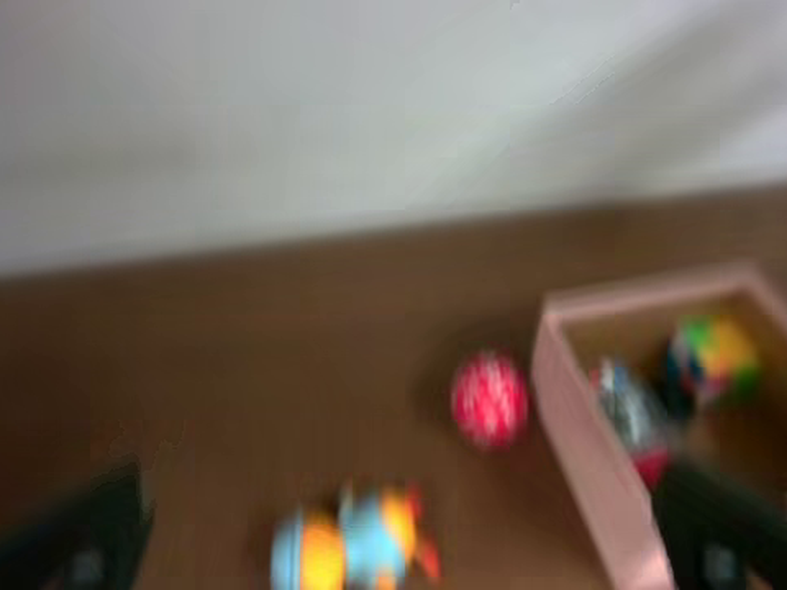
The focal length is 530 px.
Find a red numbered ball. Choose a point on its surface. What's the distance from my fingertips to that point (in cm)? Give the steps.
Where the fingertips would meet: pixel (401, 485), depth ≈ 9.5 cm
Red numbered ball: pixel (491, 400), depth ≈ 42.7 cm
Forward = object depth - fingertip depth = 42.7 - 9.5 = 33.2 cm
Right of the fingertips ≈ 6.8 cm
Down from the fingertips ≈ 4.9 cm
Total distance = √(forward² + right² + down²) = √(33.2² + 6.8² + 4.9²) = 34.2 cm
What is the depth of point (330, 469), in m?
0.448
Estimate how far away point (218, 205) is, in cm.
62.8
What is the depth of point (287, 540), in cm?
35.9
